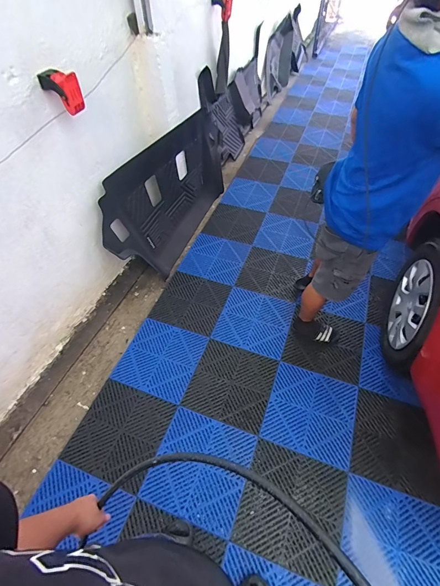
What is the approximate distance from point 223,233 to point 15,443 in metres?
1.779

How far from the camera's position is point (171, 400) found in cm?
156.0

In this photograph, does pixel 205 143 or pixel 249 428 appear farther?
pixel 205 143

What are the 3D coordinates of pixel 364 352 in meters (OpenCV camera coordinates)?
(0.782, 0.325, 1.705)

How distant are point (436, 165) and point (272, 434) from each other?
1213 mm

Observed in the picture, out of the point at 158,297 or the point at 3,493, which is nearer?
the point at 3,493

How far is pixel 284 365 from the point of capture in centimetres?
166.8

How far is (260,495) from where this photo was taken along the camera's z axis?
4.235ft

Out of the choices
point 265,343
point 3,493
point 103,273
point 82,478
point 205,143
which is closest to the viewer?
point 3,493

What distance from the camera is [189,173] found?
7.443ft

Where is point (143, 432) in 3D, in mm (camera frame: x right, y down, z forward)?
(-357, 654, 1471)

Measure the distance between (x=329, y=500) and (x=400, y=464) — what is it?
0.355m

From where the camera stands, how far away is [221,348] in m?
1.734

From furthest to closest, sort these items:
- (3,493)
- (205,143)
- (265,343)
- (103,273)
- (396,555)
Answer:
(205,143), (103,273), (265,343), (396,555), (3,493)

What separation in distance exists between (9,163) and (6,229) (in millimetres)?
275

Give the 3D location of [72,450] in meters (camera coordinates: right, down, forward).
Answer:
(-0.670, 0.716, 1.429)

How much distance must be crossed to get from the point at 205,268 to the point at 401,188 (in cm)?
139.2

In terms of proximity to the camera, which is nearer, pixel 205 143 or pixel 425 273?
pixel 425 273

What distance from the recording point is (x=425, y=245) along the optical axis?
1.477 m

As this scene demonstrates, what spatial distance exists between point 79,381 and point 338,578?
1383mm

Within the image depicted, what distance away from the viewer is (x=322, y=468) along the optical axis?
1.357m

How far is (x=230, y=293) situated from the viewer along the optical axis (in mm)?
1968

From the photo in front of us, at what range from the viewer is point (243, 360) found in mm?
1683
